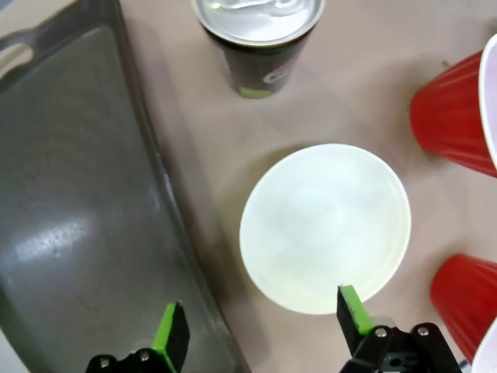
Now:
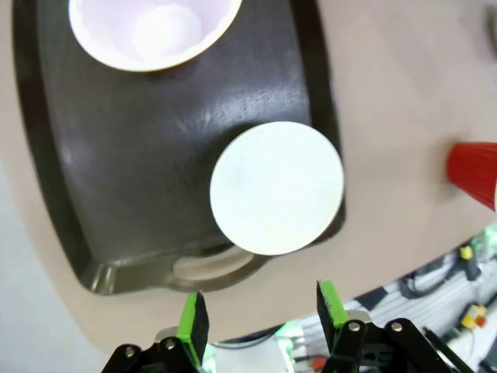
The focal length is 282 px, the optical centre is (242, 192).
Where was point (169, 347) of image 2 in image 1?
on the gripper
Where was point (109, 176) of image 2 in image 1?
[31, 329]
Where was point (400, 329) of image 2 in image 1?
on the gripper
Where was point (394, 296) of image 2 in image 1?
out of view
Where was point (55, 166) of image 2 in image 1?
out of view
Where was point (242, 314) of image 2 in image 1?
out of view
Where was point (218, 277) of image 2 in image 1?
out of view
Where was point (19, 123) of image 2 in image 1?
out of view
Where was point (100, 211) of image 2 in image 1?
[37, 352]
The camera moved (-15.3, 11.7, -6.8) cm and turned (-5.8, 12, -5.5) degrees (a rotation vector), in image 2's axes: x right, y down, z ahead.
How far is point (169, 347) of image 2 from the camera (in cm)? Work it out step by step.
Same point in image 1: it moves with the camera, so can't triangulate
Estimated depth ~ 9.5 cm
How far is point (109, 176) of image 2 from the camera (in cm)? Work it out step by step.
Same point in image 1: (31, 329)
Lens distortion: too large to triangulate
Estimated depth ~ 24.1 cm
